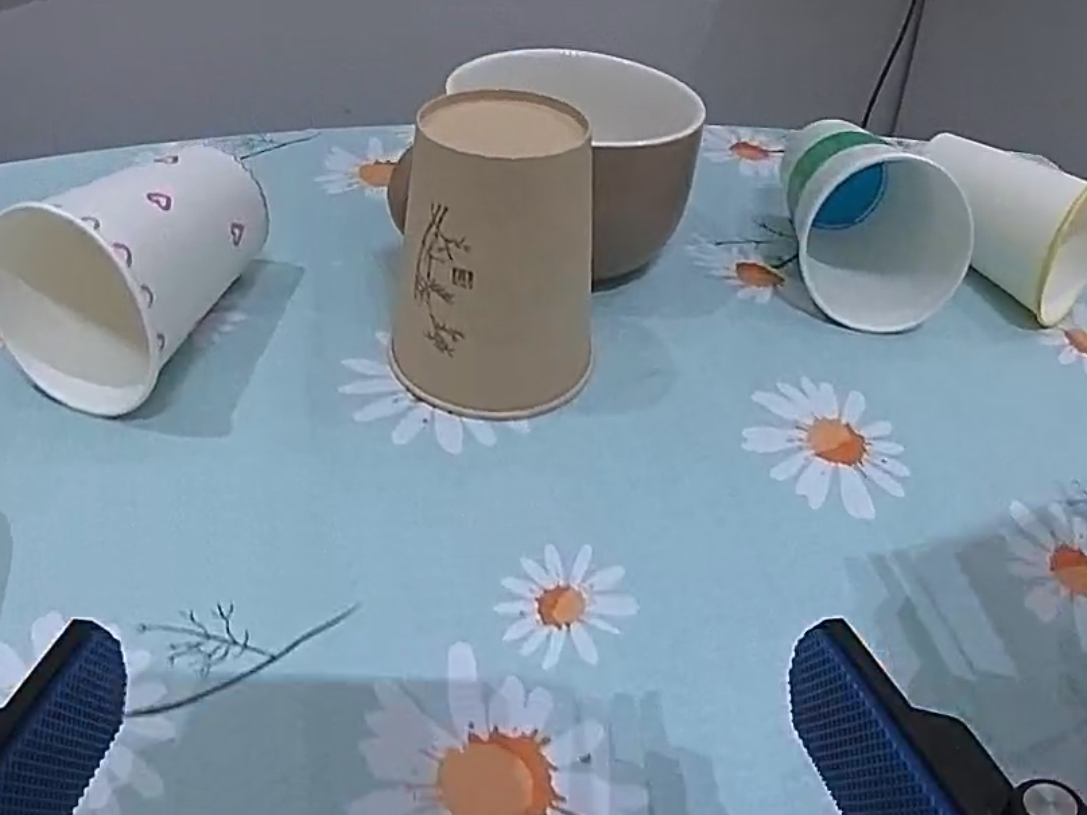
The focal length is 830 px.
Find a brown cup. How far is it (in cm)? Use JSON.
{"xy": [493, 267], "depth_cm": 23.2}
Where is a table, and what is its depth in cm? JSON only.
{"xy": [322, 597], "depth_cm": 20.9}
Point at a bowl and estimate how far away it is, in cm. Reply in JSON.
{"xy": [618, 152], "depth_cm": 26.1}
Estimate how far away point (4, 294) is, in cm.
25.0
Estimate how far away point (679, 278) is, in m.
0.325
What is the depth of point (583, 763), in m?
0.176
